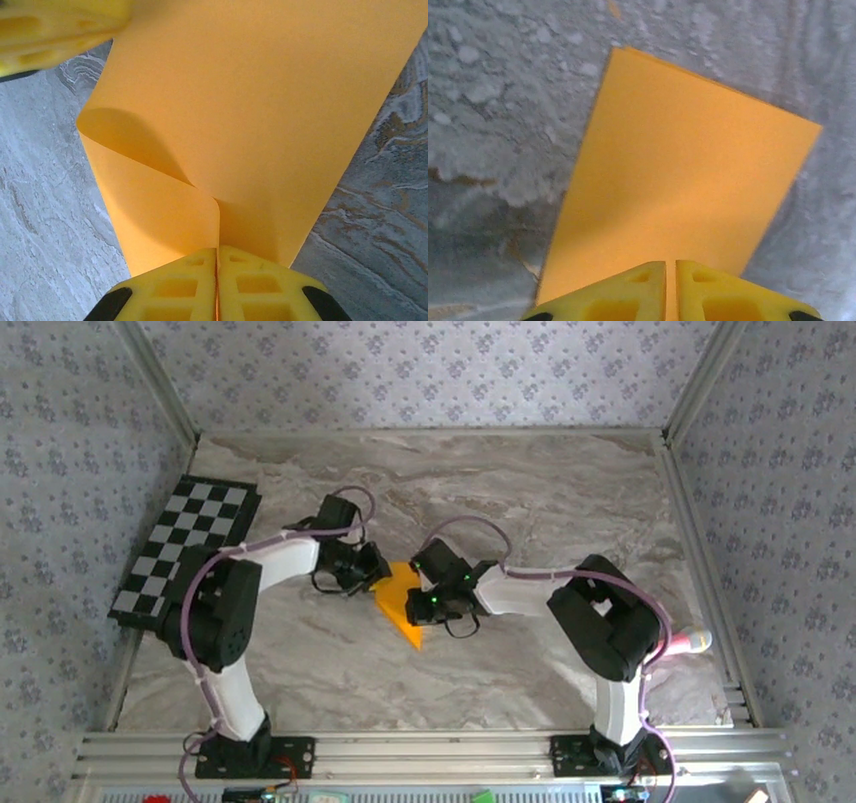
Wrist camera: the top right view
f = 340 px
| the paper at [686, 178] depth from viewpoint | 11.3 centimeters |
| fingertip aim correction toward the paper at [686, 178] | right: 0.6 centimeters, up: 1.5 centimeters |
